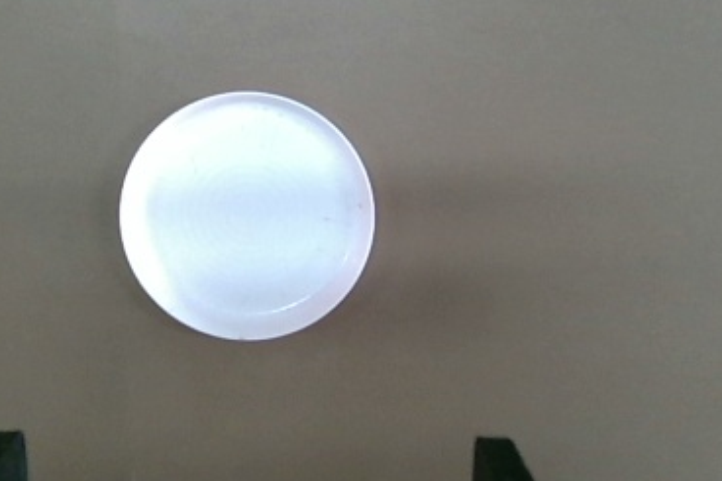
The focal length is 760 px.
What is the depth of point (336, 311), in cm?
58.5
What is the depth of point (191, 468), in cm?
60.2
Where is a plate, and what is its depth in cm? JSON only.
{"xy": [246, 193], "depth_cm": 56.6}
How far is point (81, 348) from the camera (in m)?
0.584
